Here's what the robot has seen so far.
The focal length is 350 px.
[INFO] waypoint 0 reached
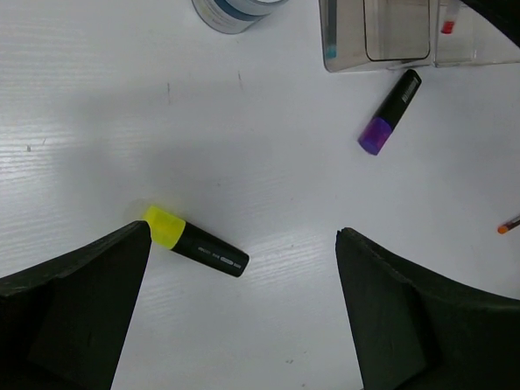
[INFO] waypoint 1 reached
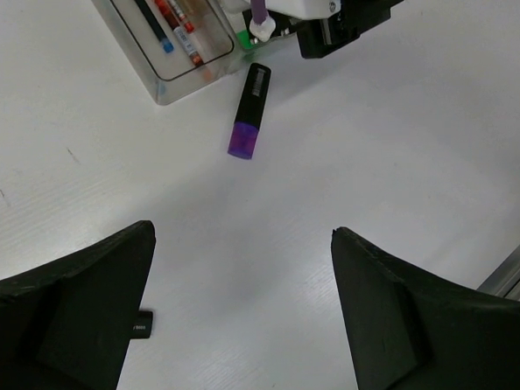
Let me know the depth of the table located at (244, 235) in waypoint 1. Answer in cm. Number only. 35.2
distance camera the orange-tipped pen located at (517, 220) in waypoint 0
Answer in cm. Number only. 52.7
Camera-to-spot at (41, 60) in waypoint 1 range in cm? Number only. 30.9
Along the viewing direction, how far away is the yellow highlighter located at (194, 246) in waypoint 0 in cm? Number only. 29.1
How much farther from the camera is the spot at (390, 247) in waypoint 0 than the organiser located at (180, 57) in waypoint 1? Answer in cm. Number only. 6.7
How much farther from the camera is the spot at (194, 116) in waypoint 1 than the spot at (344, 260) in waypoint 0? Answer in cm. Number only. 21.5
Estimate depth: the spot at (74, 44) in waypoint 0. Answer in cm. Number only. 24.5
